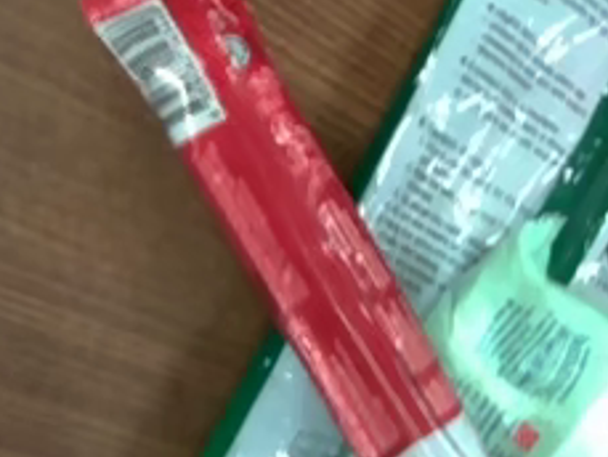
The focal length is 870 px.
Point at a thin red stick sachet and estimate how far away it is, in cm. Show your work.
Position in the image: (171, 17)
Endpoints: (267, 295), (369, 234)
Size in pixels = √((369 - 267)² + (295 - 234)²) = 119 px
True size ≈ 2.7 cm
Depth = focal length · true size / size in pixels = 870 · 2.7 / 119 = 19.7 cm
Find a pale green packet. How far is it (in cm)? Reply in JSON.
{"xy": [585, 410], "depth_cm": 20.3}
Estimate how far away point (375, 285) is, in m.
0.193
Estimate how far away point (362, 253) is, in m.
0.193
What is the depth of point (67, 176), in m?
0.193
